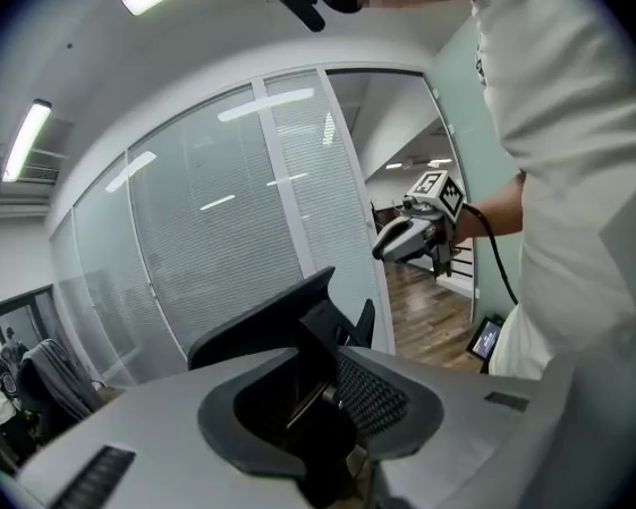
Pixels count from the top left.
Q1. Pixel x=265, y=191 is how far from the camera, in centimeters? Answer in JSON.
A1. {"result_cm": 101.4}

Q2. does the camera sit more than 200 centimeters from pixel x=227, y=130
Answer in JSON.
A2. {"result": false}

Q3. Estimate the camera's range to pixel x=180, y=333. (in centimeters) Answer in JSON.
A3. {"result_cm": 110.7}

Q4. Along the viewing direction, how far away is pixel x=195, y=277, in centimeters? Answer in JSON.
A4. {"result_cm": 105.5}

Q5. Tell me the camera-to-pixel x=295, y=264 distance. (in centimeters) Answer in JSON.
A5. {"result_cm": 108.9}

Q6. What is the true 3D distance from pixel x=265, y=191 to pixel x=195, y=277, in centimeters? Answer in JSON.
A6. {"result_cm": 77.7}

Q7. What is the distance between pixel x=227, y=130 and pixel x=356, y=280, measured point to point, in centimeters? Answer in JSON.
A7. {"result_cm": 136.3}

